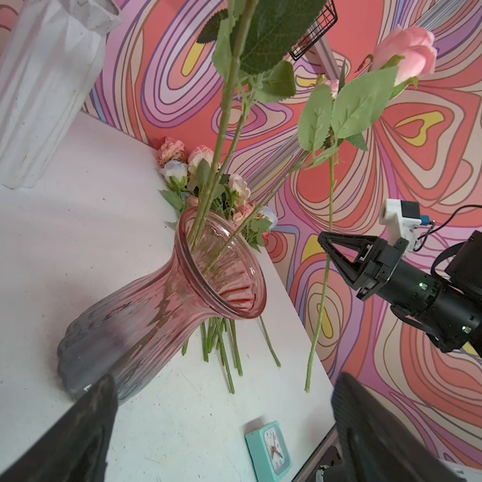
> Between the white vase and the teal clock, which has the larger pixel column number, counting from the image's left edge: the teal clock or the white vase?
the teal clock
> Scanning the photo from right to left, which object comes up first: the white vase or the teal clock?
the teal clock
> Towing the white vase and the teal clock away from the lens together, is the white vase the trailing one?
yes
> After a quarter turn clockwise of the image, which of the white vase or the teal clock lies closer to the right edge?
the white vase
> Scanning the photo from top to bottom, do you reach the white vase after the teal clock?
no
